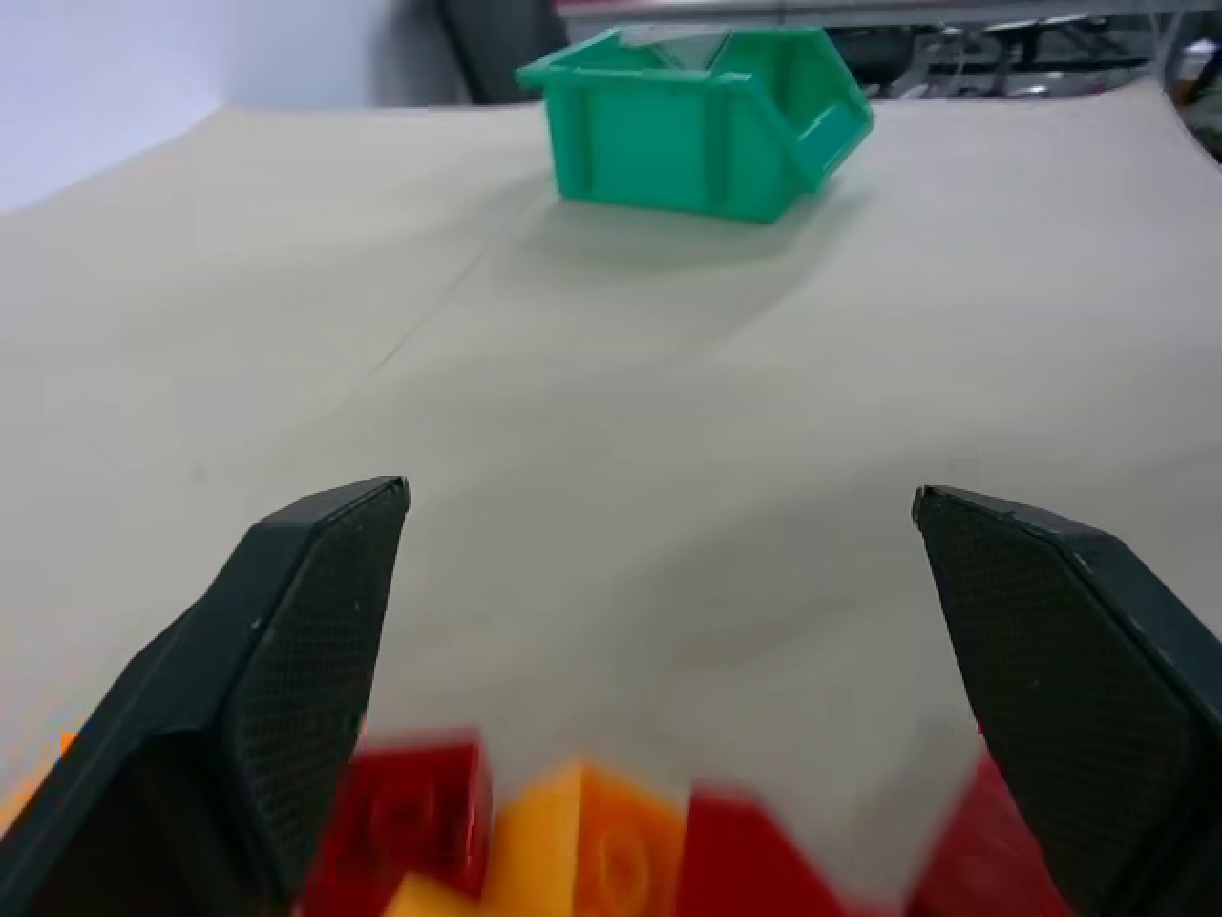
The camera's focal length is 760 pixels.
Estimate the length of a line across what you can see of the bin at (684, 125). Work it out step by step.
Physical size ≈ 20.3 cm
Endpoints: (549, 127), (874, 123)
Size in the image = √((874 - 549)² + (127 - 123)²) = 325 px
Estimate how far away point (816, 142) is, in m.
0.413
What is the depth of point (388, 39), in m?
0.869
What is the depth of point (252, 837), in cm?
6.1
